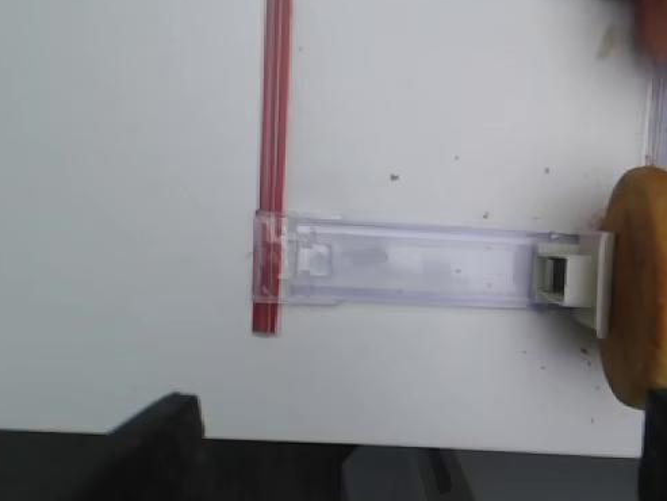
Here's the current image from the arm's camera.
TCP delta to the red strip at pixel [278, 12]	Left by 0.057 m, up by 0.074 m and forward by 0.195 m.
